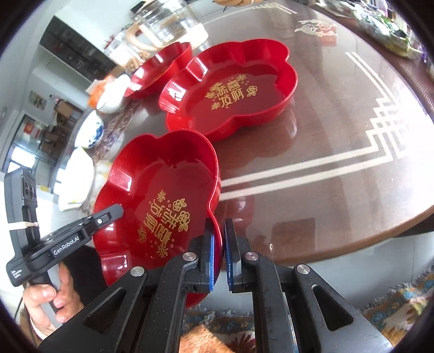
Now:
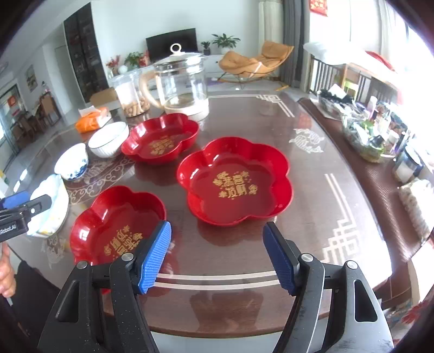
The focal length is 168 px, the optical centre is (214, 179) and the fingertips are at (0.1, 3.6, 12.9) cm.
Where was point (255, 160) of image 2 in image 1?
[253, 60]
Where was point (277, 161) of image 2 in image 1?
[274, 51]
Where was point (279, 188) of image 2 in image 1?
[283, 79]
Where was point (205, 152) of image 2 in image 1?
[190, 68]
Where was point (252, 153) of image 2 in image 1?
[245, 53]
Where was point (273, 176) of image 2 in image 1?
[276, 70]
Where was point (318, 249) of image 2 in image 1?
[359, 131]
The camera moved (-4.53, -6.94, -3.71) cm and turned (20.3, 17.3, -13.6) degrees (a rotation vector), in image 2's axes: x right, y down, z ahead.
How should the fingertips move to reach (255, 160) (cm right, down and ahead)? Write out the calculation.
Same point in image 1: (253, 60)
Lens distortion: too large to triangulate
Depth: about 30.5 cm
Right of the camera: about 7.6 cm
Down from the camera: about -3.5 cm
Offset = (right, down, depth) - fingertips = (7.6, -3.5, 30.5) - (0.1, 3.6, 12.9) = (7.5, -7.1, 17.6) cm
Between the fingers? no
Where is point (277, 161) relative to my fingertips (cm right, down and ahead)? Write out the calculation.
Same point in image 1: (274, 51)
Lens distortion: too large to triangulate
Depth: about 27.8 cm
Right of the camera: about 10.9 cm
Down from the camera: about -3.1 cm
Offset = (right, down, depth) - fingertips = (10.9, -3.1, 27.8) - (0.1, 3.6, 12.9) = (10.8, -6.7, 14.9) cm
Between the fingers? no
